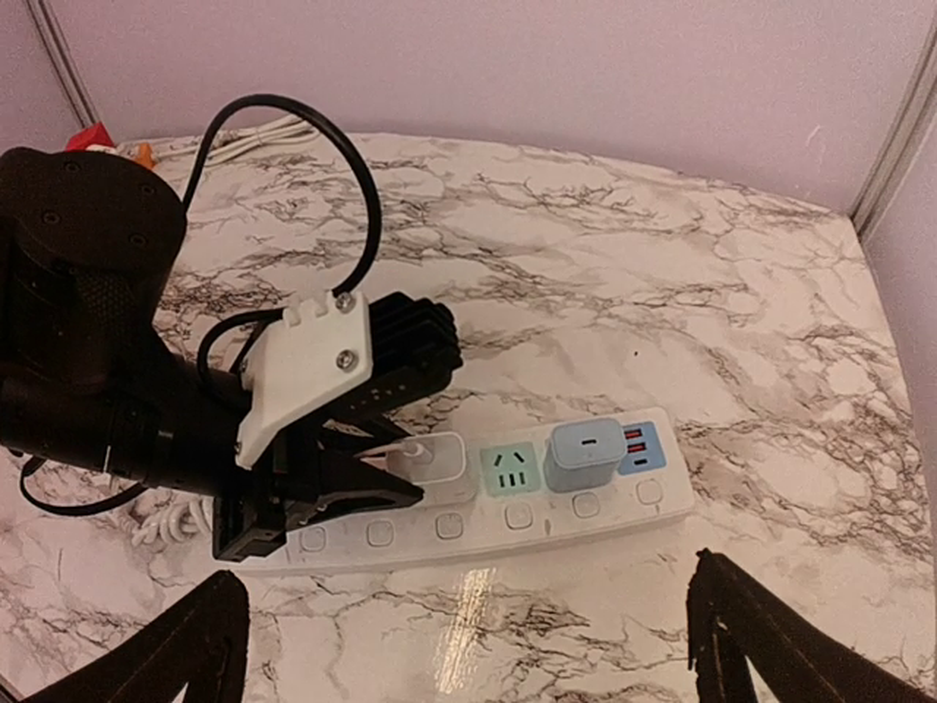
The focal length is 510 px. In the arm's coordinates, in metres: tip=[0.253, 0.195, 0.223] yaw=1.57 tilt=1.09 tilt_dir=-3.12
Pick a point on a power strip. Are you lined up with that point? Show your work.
Power strip: at (492, 506)
Spot straight below the gripper: (478, 649)
Error right in the image ≈ 0.011 m
Error up in the image ≈ 0.085 m
Image right, in the arm's axes = (cos(yaw), sin(yaw)) = (cos(1.57), sin(1.57)) = (0.001, 1.000)
Image up, in the arm's axes = (-sin(yaw), cos(yaw)) = (-1.000, 0.001)
Move = error right * image right + error up * image up = 0.011 * (0.001, 1.000) + 0.085 * (-1.000, 0.001) = (-0.085, 0.011) m
Goal = tip + move = (0.253, 0.195) + (-0.085, 0.011) = (0.168, 0.206) m
Length of the move = sqrt((-0.085)^2 + 0.011^2) = 0.086 m
Lined up (within 0.02 m)? 0.086 >= 0.02, so no
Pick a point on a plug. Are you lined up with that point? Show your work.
Plug: at (587, 450)
Spot straight below the gripper: (478, 649)
Error right in the image ≈ 0.063 m
Error up in the image ≈ 0.100 m
Image right, in the arm's axes = (cos(yaw), sin(yaw)) = (cos(1.57), sin(1.57)) = (0.001, 1.000)
Image up, in the arm's axes = (-sin(yaw), cos(yaw)) = (-1.000, 0.001)
Move = error right * image right + error up * image up = 0.063 * (0.001, 1.000) + 0.100 * (-1.000, 0.001) = (-0.100, 0.063) m
Goal = tip + move = (0.253, 0.195) + (-0.100, 0.063) = (0.153, 0.258) m
Length of the move = sqrt((-0.100)^2 + 0.063^2) = 0.118 m
Lined up (within 0.02 m)? 0.118 >= 0.02, so no
